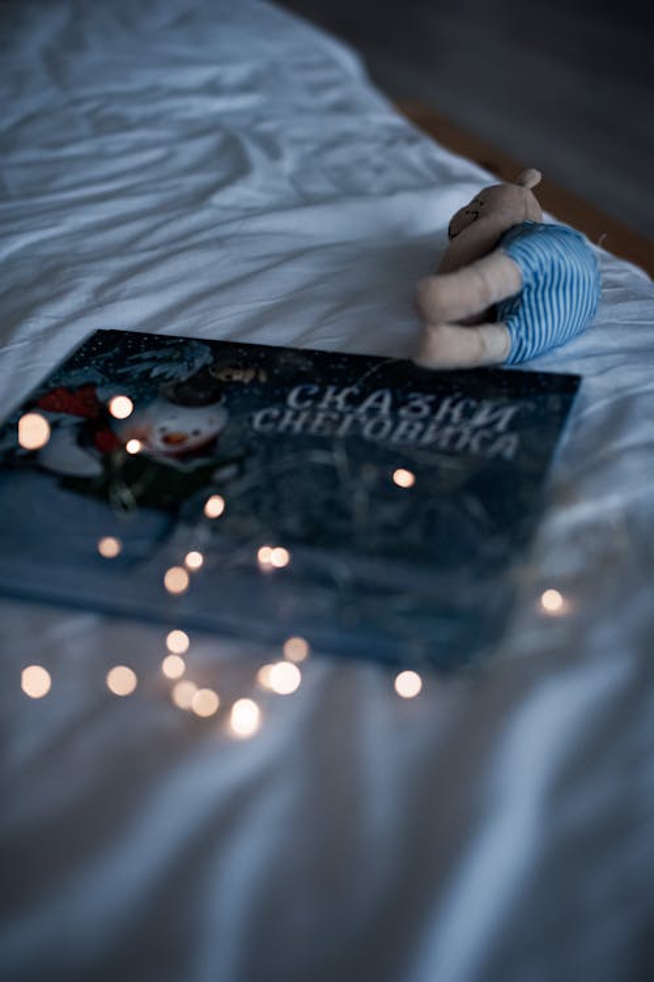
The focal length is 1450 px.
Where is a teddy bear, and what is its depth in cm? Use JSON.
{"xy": [506, 284], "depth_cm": 84.6}
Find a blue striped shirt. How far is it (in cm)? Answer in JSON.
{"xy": [548, 288], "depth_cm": 86.2}
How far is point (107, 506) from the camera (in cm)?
75.0
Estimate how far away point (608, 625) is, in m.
0.687
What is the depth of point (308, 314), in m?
0.931
